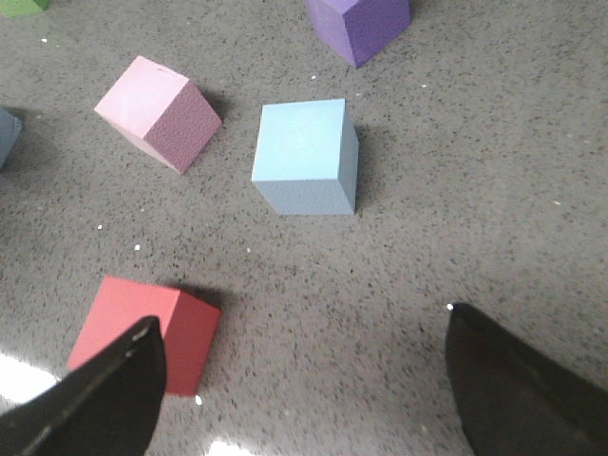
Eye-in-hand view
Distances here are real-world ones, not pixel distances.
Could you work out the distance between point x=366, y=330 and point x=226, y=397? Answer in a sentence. Point x=226, y=397 lies at a distance from point x=366, y=330 of about 10.5cm.
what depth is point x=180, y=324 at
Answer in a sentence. The distance from the camera to point x=180, y=324 is 29.5cm.
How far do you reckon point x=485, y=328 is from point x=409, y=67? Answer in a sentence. Point x=485, y=328 and point x=409, y=67 are 32.2cm apart.
